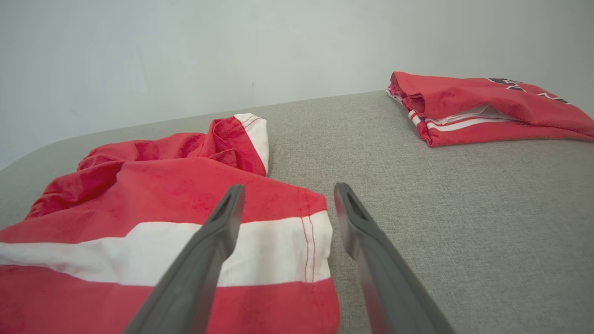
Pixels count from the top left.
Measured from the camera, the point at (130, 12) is 51 cm away.
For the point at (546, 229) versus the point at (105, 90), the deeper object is the point at (105, 90).
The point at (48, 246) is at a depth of 17 cm.
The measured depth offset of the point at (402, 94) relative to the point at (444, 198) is 13 cm.
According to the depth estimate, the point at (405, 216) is 18 cm from the camera.
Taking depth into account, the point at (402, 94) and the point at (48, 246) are 42 cm apart.
